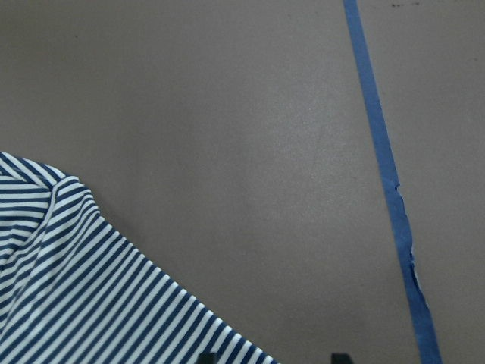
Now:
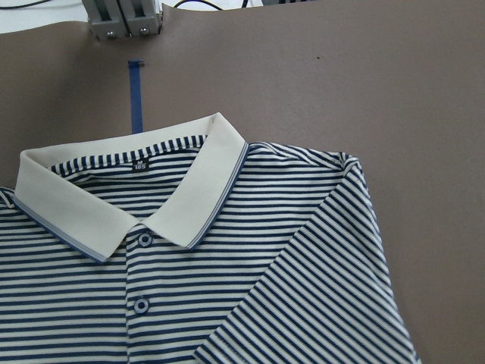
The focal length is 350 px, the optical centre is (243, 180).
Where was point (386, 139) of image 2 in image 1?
[117, 144]
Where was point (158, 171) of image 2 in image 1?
out of view
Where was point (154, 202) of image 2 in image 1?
out of view
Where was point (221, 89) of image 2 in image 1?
out of view
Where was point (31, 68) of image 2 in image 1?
out of view
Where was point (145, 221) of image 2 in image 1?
out of view
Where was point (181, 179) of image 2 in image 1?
out of view
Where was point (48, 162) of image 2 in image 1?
out of view
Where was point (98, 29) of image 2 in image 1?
out of view
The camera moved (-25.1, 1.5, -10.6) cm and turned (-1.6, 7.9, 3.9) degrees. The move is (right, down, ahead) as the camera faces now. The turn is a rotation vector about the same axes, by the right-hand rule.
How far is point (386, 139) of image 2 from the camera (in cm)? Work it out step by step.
In image 1: (117, 144)
Lens distortion: small
Corrected for the turn = (117, 144) rotated by (1.6, -7.9, -3.9) degrees = (56, 142)
Parallax in x = 56 - 386 = -330 px
Pixels from centre = 56 - 243 = -187 px
Depth = (focal length × move right - pixels from centre × move ahead) / parallax = (350 × (-25.1) - (-187) × (-10.6)) / (-330) = (-8785 - 1982.2) / (-330) = -10767.2 / (-330) = 32.6 cm
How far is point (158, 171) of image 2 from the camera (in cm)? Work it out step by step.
In image 1: out of view, so can't triangulate
Estimated depth ≈ 29.4 cm
